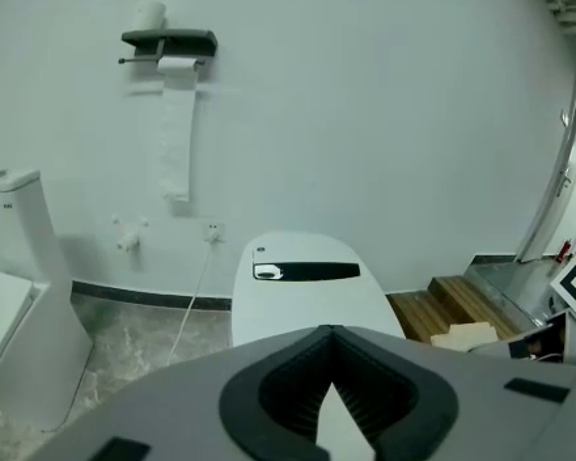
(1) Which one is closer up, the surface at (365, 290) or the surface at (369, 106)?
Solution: The surface at (365, 290)
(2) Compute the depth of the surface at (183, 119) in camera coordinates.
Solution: 52.2 cm
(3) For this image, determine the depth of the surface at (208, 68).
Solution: 50.5 cm
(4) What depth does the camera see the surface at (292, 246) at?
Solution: 57.4 cm
